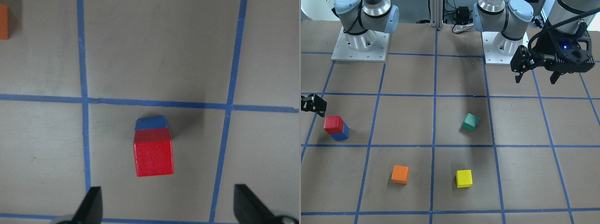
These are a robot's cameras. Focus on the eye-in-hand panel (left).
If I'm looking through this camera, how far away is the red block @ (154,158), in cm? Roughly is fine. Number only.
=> 28
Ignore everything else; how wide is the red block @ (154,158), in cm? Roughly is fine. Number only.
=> 5
